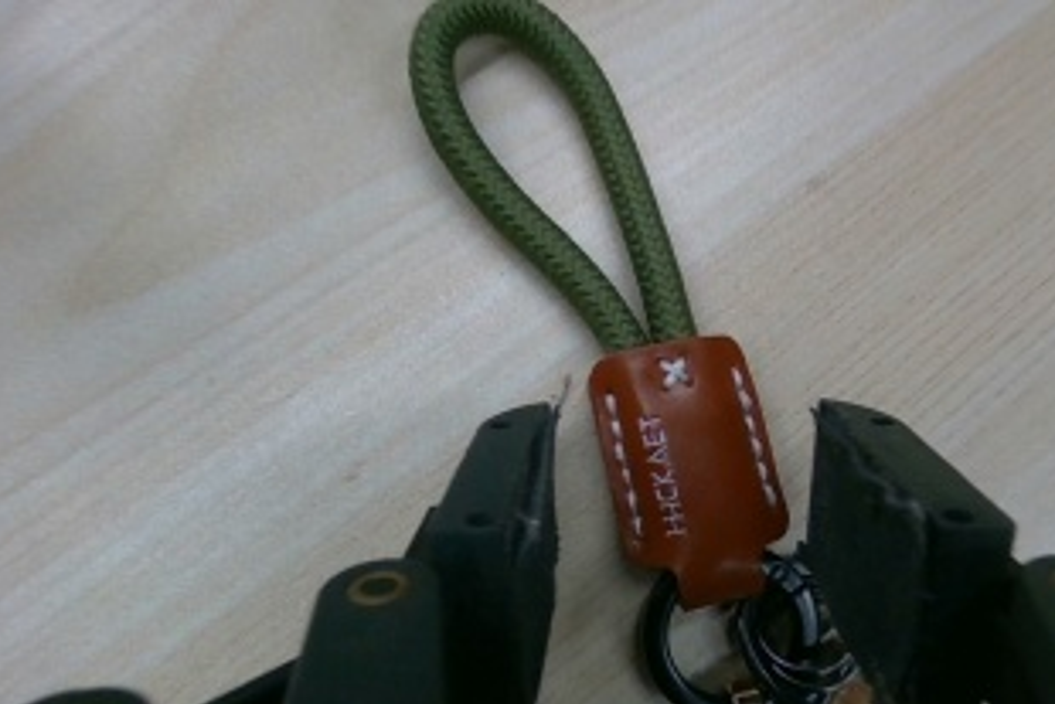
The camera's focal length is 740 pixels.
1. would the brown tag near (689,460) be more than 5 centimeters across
No.
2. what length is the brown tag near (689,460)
It comes to about 3.8 centimeters.
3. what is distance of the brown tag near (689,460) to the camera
Approximately 10.8 centimeters.
